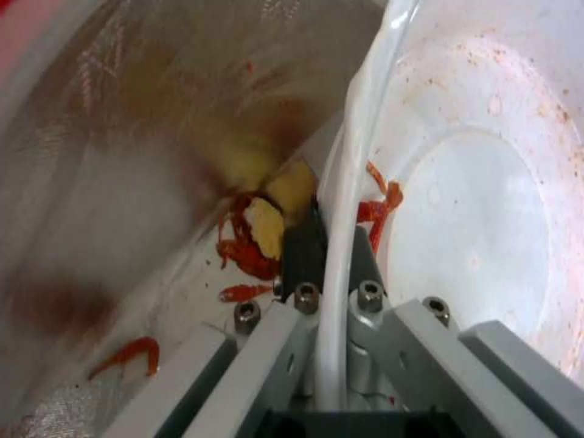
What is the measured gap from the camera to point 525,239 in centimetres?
17.9

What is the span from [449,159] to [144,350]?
29.9 cm

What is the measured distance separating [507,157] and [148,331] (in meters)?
0.326

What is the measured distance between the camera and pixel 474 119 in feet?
0.557

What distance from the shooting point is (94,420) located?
265 millimetres

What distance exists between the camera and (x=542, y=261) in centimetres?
18.0

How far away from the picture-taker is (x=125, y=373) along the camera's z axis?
285mm

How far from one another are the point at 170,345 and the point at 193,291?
0.049 m

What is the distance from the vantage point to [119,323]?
289 millimetres

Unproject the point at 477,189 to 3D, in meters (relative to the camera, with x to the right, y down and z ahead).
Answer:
(0.110, -0.013, 0.174)

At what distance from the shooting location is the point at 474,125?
170mm

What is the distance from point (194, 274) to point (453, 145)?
0.901 ft

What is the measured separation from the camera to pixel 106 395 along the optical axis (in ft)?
0.901

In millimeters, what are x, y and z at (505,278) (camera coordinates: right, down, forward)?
(129, 27, 177)

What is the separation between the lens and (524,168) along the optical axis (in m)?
0.177

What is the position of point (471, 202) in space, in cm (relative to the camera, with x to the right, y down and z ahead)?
(10.6, -0.7, 17.3)
